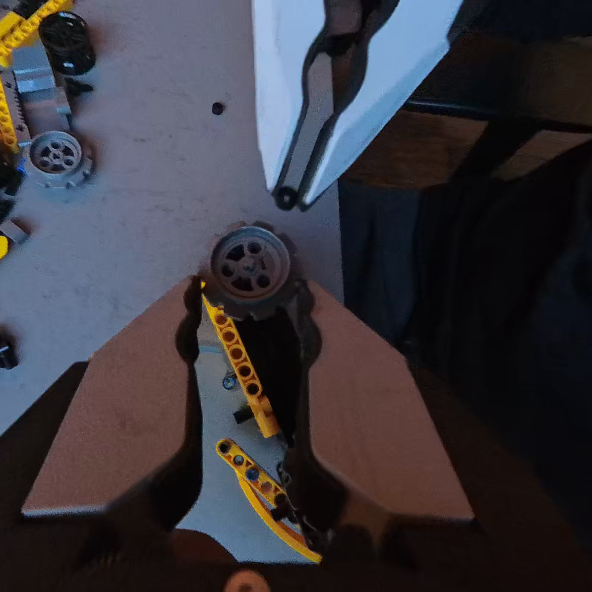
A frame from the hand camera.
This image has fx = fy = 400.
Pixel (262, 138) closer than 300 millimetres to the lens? Yes.
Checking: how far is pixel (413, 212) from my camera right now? Approximately 411 millimetres.
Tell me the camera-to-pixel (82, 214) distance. 236 millimetres, roughly.
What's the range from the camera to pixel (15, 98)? Its depth is about 237 millimetres.
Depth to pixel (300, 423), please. Approximately 78 millimetres.
